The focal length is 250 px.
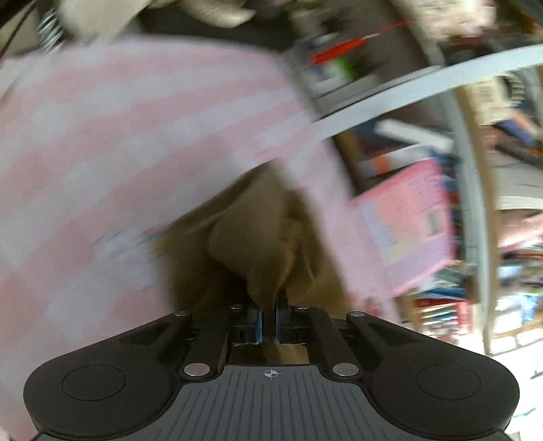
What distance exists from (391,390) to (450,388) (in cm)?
1.7

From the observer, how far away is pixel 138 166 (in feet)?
0.512

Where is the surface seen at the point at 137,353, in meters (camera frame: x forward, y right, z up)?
(0.061, -0.040, -0.035)

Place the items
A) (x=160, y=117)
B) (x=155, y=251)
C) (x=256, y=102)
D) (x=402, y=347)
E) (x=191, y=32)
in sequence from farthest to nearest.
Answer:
(x=256, y=102) > (x=191, y=32) > (x=160, y=117) > (x=155, y=251) > (x=402, y=347)

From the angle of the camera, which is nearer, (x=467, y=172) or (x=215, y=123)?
(x=215, y=123)

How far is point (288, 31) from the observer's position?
1.213ft

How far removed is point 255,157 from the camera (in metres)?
0.278

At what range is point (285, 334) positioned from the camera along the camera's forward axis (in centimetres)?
9.6

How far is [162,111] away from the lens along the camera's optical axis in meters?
0.181

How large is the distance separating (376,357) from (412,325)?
0.824 m

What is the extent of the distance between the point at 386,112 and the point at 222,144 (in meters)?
0.358

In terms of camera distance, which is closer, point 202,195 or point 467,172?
point 202,195

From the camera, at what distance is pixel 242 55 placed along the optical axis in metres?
0.321

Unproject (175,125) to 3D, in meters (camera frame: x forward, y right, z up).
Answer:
(0.191, -0.083, 0.092)

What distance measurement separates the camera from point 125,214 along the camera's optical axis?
142mm

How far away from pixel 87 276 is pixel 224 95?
239 mm

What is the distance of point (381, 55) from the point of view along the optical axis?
52.5 cm

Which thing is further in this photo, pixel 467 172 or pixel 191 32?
pixel 467 172

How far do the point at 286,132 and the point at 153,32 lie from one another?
0.239 m

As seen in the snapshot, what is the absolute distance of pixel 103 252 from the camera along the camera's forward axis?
125 millimetres

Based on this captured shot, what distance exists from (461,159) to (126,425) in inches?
28.44

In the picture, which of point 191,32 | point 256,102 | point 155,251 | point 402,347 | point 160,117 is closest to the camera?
point 402,347

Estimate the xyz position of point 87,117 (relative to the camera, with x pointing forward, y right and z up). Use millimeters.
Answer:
(125, -126, 79)
